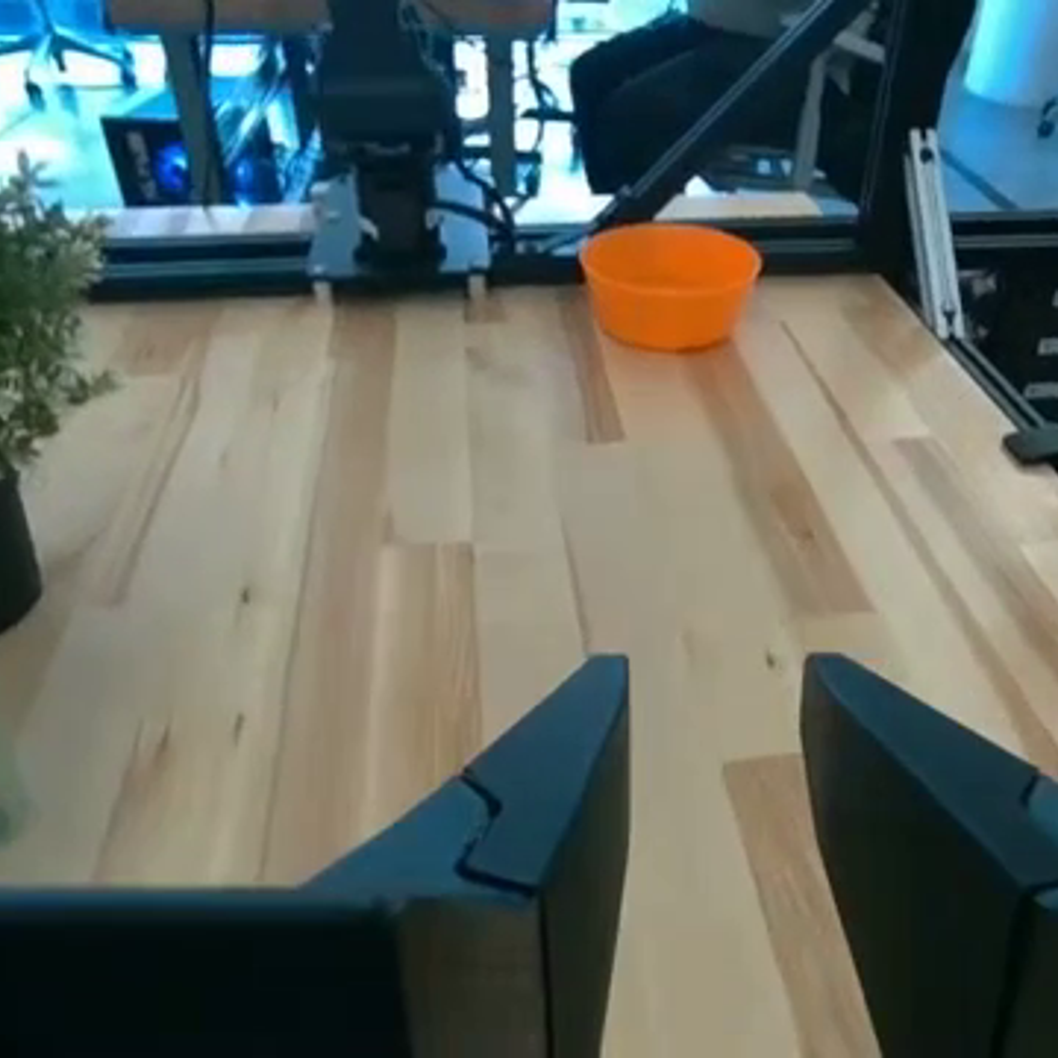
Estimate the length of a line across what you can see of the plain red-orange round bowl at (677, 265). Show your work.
Physical span: about 10.4 cm
Opposite edges: (589, 288), (750, 288)
Span in the image = 750 - 589 = 161 px
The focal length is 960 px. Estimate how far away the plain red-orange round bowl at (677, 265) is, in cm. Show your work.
Depth = focal length * physical span / span in the image = 960 * 10.4 / 161 = 62.0 cm
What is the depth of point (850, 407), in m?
0.58
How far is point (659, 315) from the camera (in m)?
0.61
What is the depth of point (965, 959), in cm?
6.6
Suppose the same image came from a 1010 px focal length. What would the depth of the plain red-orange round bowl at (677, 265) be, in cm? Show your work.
Depth = focal length * physical span / span in the image = 1010 * 10.4 / 161 = 65.2 cm
